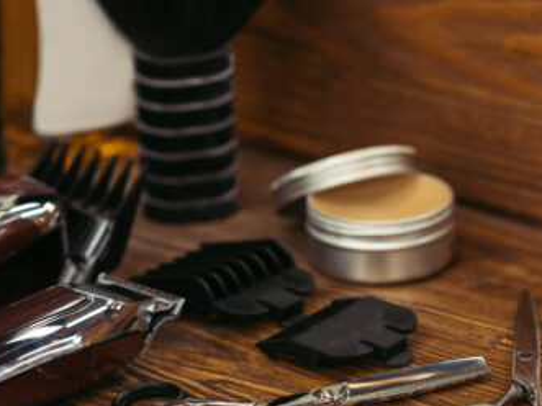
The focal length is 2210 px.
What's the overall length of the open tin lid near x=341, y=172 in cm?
6.0 cm.
